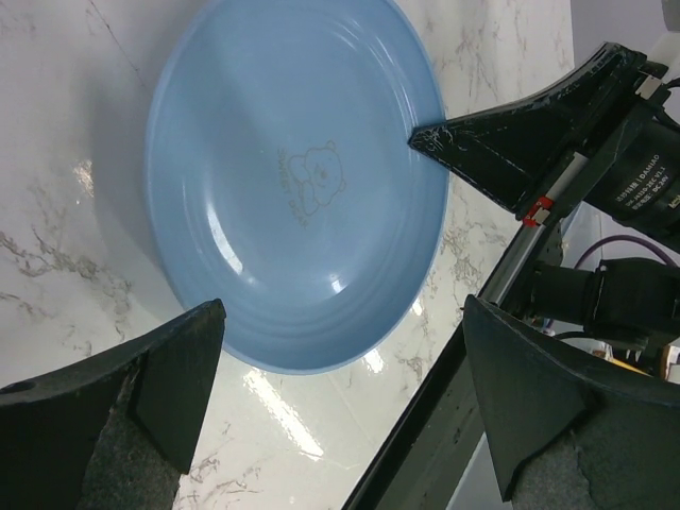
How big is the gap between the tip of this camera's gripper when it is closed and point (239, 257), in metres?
0.07

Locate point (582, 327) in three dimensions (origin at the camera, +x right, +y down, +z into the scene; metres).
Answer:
(0.258, 0.078, 0.450)

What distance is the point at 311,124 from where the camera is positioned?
8.69 inches

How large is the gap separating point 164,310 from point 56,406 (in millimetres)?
121

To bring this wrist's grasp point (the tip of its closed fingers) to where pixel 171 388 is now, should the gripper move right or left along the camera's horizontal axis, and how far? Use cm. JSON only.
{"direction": "left", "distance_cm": 4.3}

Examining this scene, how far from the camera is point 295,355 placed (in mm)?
220

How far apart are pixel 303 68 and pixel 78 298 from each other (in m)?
0.15

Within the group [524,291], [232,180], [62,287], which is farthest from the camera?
[524,291]

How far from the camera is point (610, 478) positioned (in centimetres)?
6.7

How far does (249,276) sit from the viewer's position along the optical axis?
0.21 meters

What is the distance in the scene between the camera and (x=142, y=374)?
92mm

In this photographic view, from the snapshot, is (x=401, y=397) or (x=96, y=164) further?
(x=401, y=397)

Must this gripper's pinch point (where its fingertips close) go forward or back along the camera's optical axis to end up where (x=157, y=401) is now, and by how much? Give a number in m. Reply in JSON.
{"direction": "back", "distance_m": 0.051}

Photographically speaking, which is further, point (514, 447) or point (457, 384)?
point (457, 384)

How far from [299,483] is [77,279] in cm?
18.4

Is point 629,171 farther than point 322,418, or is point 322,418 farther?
point 322,418

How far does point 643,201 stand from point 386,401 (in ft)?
0.70

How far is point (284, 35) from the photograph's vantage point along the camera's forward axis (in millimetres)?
197

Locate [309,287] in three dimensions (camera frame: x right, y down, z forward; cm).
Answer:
(-2.1, 1.7, 23.6)

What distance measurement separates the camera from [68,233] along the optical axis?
0.497ft

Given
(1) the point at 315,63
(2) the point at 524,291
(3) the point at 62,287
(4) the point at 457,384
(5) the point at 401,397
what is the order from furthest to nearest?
1. (2) the point at 524,291
2. (4) the point at 457,384
3. (5) the point at 401,397
4. (1) the point at 315,63
5. (3) the point at 62,287

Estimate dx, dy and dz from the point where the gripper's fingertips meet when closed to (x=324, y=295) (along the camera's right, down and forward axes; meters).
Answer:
(-0.011, 0.004, 0.094)

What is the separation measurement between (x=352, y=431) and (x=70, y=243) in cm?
21.7

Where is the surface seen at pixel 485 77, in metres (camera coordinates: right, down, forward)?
(0.122, -0.158, 0.363)

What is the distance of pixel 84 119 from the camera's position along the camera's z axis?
150 millimetres

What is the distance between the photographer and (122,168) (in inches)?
6.37

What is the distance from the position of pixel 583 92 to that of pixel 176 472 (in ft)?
0.82
